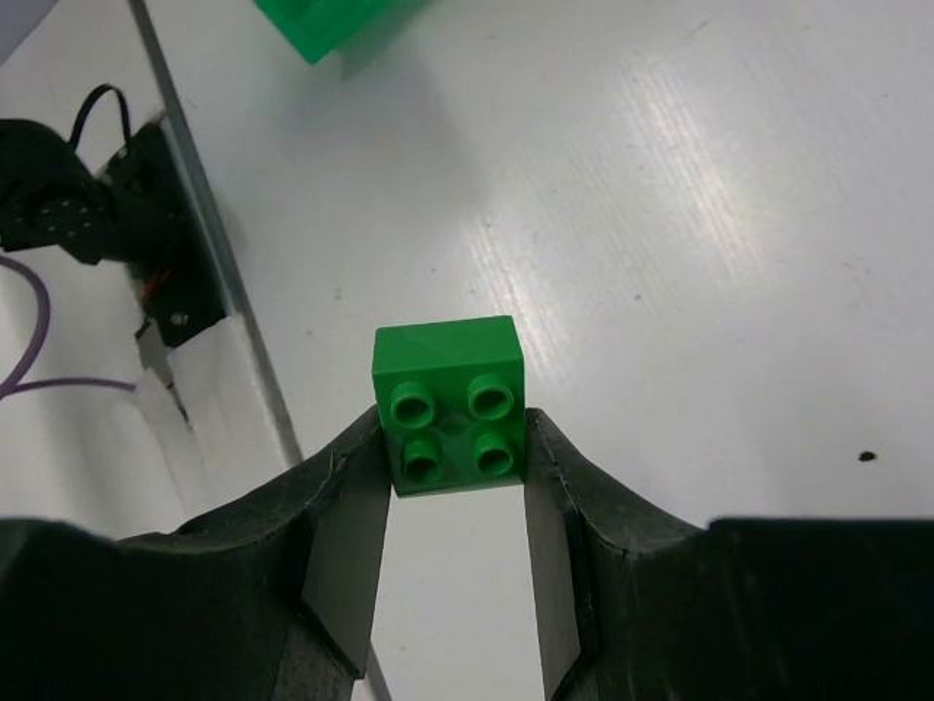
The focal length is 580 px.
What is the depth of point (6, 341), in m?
0.627
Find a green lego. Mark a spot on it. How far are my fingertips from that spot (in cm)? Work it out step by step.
Where the fingertips would meet: pixel (457, 418), depth ≈ 14.9 cm
Green lego: pixel (448, 380), depth ≈ 11.8 cm
Forward = object depth - fingertip depth = 11.8 - 14.9 = -3.1 cm
Right of the fingertips ≈ -0.1 cm
Down from the fingertips ≈ -1.2 cm
Distance = sqrt(forward^2 + right^2 + down^2) = sqrt((-3.1)^2 + (-0.1)^2 + (-1.2)^2) = 3.3 cm
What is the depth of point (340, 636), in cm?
9.1
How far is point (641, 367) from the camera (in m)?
0.345
